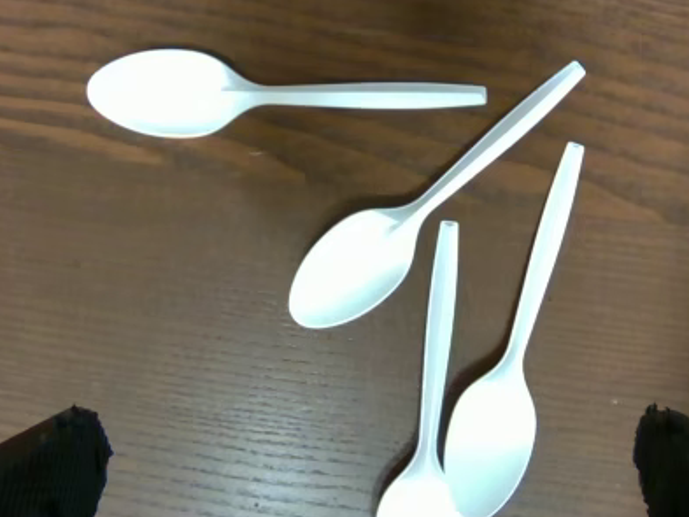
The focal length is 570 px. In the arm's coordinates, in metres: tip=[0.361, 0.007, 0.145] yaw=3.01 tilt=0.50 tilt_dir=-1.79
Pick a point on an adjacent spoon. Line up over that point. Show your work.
Adjacent spoon: at (491, 432)
Where the gripper would land: (345, 332)
Offset right in the picture ≈ 0.064 m
Offset up in the picture ≈ -0.042 m
Picture right, in the arm's axes = (cos(yaw), sin(yaw)) = (cos(3.01), sin(3.01)) = (-0.991, 0.131)
Picture up, in the arm's axes = (-sin(yaw), cos(yaw)) = (-0.131, -0.991)
Move = offset right × picture right + offset up × picture up = 0.064 × (-0.991, 0.131) + (-0.042) × (-0.131, -0.991) = (-0.058, 0.050) m
Target = tip + move = (0.361, 0.007) + (-0.058, 0.050) = (0.303, 0.057) m
Length of the move = √((-0.058)² + 0.050²) = 0.077 m
Lined up before the move (within 0.02 m)? 0.077 ≥ 0.02, so no
